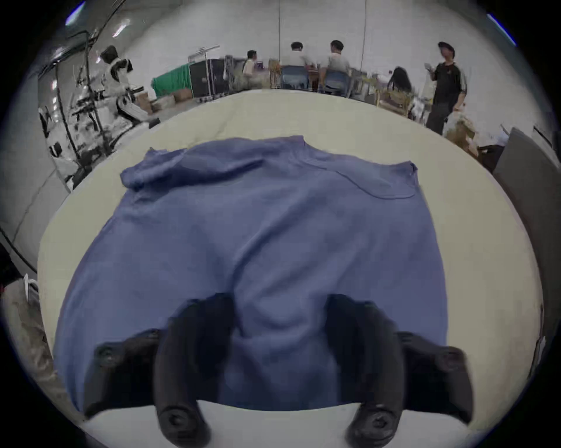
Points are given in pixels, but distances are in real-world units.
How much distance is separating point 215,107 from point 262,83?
3681mm

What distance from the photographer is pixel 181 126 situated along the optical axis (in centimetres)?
37.8

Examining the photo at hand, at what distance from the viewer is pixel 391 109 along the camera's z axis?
5.754 ft

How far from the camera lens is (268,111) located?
15.86 inches

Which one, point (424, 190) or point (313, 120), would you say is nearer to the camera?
point (424, 190)

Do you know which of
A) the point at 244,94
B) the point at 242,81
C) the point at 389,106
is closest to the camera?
the point at 244,94

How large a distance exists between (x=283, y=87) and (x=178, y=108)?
12.114 feet

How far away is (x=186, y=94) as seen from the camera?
460.2 centimetres

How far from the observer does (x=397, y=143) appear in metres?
0.308

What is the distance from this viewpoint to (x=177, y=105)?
4.237m

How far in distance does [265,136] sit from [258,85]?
12.702 ft

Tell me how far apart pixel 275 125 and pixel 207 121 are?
0.698ft

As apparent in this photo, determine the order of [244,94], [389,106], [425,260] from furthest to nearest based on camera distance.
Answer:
[389,106] > [244,94] > [425,260]

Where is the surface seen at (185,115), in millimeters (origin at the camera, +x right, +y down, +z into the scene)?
(-373, -427, 486)

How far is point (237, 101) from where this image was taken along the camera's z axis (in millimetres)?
575

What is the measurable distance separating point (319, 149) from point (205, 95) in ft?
17.156

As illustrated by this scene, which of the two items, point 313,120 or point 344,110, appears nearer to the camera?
point 313,120

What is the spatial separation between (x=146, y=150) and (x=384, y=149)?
1.744 ft

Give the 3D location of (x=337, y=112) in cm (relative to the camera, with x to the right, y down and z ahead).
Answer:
(18.3, -36.3, 43.8)

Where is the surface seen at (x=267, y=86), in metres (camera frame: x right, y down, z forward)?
(-0.324, -3.330, 3.066)

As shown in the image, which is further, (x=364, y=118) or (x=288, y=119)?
(x=364, y=118)

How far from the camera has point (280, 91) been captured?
834 mm

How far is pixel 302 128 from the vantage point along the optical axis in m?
0.306
